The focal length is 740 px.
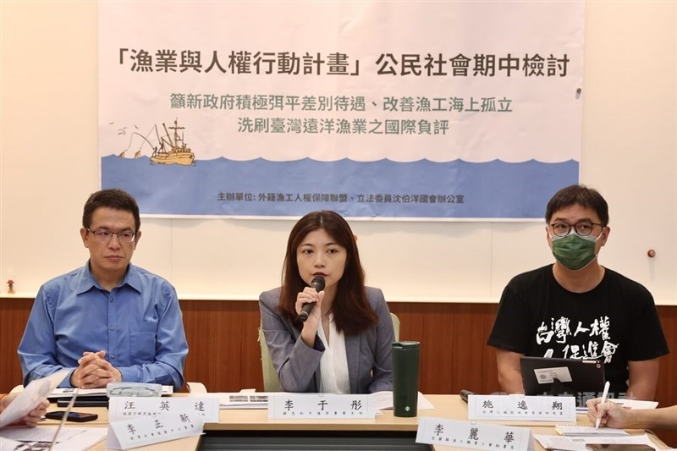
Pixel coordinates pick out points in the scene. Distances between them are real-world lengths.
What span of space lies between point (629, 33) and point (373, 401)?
2717mm

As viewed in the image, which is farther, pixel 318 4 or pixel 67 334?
pixel 318 4

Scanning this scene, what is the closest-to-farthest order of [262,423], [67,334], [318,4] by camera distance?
1. [262,423]
2. [67,334]
3. [318,4]

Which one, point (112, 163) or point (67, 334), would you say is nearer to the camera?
point (67, 334)

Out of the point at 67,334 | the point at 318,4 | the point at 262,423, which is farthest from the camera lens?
the point at 318,4

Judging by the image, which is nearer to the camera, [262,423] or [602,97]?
[262,423]

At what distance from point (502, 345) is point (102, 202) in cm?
166

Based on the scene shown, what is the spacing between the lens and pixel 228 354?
399 cm

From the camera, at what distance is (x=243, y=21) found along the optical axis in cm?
393

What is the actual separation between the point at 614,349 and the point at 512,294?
0.44 meters

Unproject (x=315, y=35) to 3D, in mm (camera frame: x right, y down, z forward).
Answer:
(-123, -1004, 3922)

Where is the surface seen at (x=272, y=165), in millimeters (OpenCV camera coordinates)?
(-352, -323, 3994)

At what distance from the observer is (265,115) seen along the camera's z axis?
397 cm

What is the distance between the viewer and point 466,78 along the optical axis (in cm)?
397

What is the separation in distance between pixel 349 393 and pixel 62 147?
219cm

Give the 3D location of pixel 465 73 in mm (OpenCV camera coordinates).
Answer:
(679, -812, 3967)

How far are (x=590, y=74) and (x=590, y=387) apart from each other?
217cm

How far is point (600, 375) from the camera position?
7.71ft

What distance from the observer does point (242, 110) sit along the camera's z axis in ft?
13.0

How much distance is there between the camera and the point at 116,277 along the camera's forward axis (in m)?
2.98

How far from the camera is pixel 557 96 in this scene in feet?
13.1

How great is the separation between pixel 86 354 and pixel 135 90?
1.83 metres

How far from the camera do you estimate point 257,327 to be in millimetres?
3984
